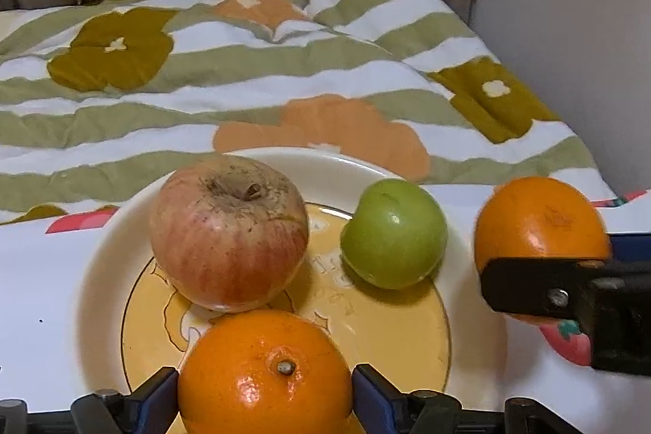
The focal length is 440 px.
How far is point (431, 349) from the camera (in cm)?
20.6
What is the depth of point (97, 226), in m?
0.27
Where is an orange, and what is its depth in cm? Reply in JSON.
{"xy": [264, 390], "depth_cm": 12.8}
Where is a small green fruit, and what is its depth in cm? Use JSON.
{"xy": [395, 233], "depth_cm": 19.7}
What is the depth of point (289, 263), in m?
0.18
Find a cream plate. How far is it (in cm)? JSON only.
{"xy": [107, 278], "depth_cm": 20.9}
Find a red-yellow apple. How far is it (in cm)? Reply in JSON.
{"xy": [227, 231], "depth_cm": 17.1}
